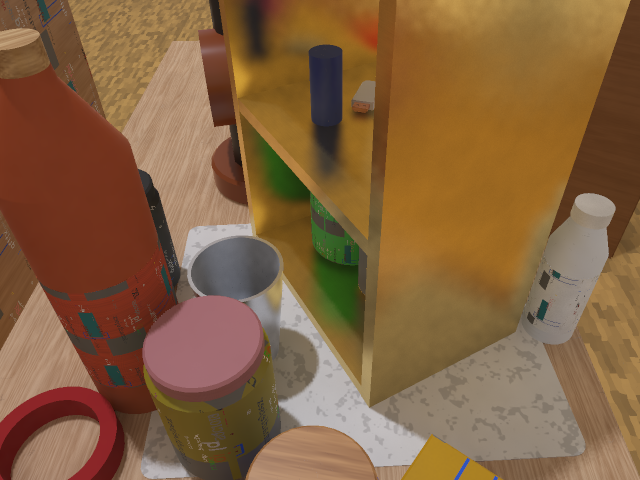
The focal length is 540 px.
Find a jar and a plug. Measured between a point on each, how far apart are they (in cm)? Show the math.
Jar: pixel (213, 384), depth ≈ 34.3 cm
Plug: pixel (364, 97), depth ≈ 48.3 cm
Offset in the image plane ≈ 24.3 cm
Depth offset = 48.3 − 34.3 = 14.0 cm
Distance = √(offset in the image plane² + depth offset²) = √(24.3² + 14.0²) = 28.0 cm
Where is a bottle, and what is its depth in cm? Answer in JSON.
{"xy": [80, 219], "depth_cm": 32.9}
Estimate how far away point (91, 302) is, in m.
0.37
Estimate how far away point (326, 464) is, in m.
0.33
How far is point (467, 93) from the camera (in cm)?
29.8
